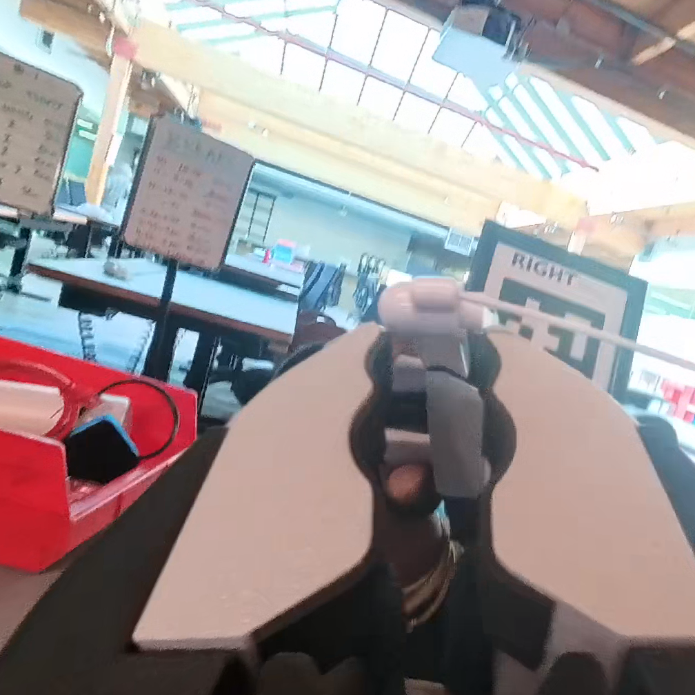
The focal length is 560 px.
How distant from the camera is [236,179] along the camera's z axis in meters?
1.54

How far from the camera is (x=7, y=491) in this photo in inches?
16.31

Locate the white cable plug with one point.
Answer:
(423, 302)

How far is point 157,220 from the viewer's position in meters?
1.51

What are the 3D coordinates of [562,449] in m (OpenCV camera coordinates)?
(0.035, 0.016, 0.084)

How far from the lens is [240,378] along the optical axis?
2542 millimetres

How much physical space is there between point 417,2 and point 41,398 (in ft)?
14.27

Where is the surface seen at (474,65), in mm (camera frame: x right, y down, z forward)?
(906, -1922, 3787)

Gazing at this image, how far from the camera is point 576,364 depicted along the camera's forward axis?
2.266 feet

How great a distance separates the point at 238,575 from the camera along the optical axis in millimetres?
72

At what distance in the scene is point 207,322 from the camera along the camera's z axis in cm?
184.2

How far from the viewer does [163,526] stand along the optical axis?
80mm

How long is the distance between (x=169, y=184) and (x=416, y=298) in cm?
149.6
